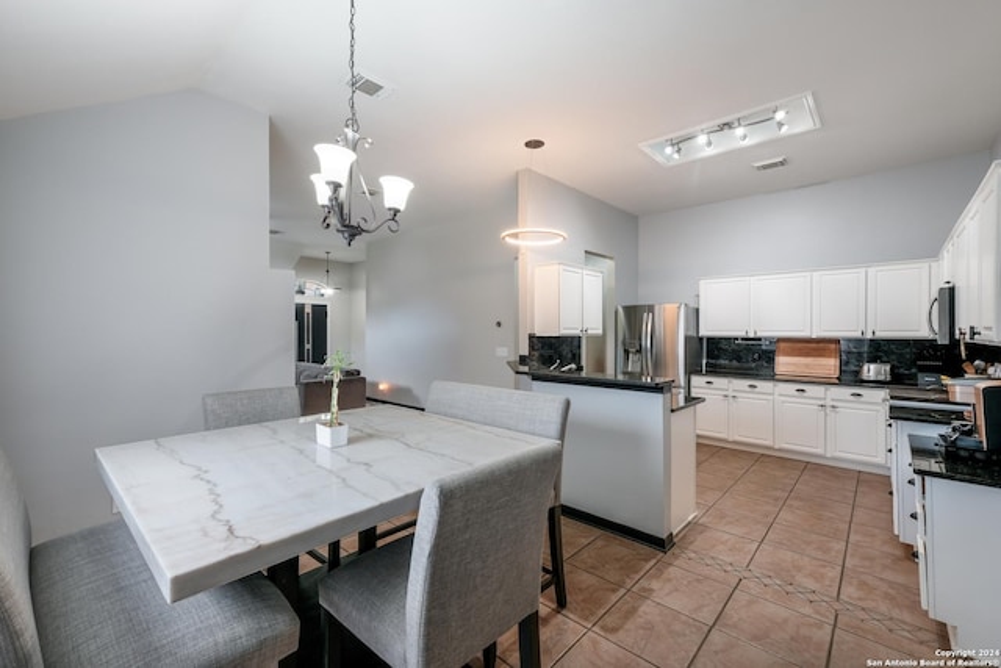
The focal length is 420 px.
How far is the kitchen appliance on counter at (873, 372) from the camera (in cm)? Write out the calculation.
Opposite edges: (859, 371), (891, 373)
Real size ≈ 31.0 cm
Apparent size = √((891 − 859)² + (373 − 371)²) = 32 px
Distance from the camera = focal length × real size / apparent size = 420 × 31.0 / 32 = 406.9 cm
